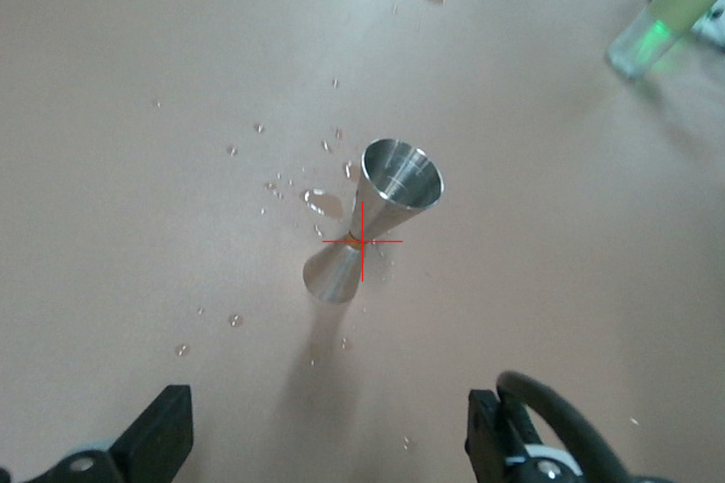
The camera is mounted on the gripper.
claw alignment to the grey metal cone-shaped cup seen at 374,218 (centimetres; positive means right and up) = (2, 6)
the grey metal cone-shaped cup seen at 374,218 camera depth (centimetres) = 25
